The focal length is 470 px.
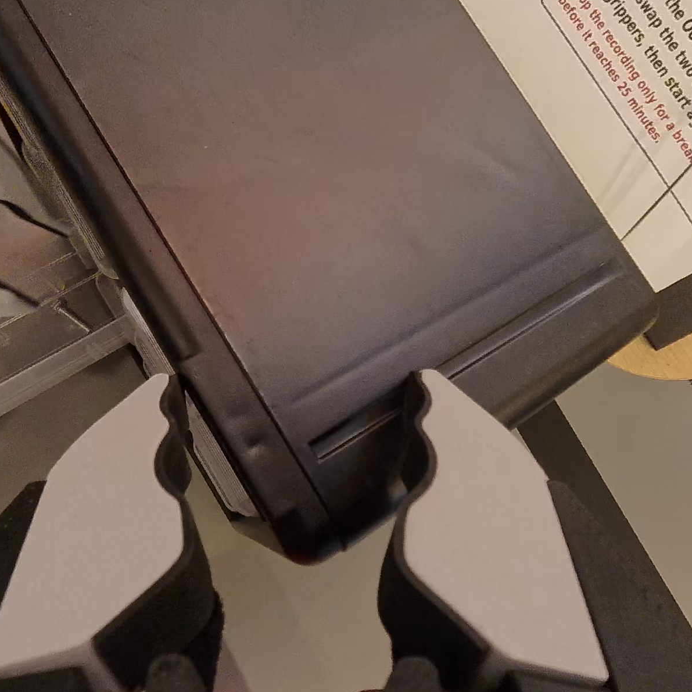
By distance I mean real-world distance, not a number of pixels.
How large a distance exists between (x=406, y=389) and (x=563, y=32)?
0.197 m

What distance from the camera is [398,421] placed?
0.138m

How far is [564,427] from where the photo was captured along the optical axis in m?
0.421

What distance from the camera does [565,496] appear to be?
0.292ft

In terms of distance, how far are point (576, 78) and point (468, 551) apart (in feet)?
0.783

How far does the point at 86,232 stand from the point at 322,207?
87mm

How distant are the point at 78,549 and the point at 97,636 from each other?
1.7 cm

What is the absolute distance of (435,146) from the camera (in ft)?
0.583

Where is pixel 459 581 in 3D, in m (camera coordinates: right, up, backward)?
(0.017, -0.036, -0.069)

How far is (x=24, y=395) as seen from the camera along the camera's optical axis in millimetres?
238

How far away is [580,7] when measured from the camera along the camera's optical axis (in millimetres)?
243

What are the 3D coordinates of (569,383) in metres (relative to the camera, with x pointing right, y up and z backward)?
(0.073, -0.014, -0.167)

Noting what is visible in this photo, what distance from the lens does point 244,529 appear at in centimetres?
20.6

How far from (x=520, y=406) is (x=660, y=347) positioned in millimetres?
123

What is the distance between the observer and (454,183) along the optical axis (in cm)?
17.5

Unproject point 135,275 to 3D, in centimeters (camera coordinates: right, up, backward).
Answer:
(-6.1, 1.9, -13.1)

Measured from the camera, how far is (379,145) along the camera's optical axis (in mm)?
170

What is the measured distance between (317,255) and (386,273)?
0.023m
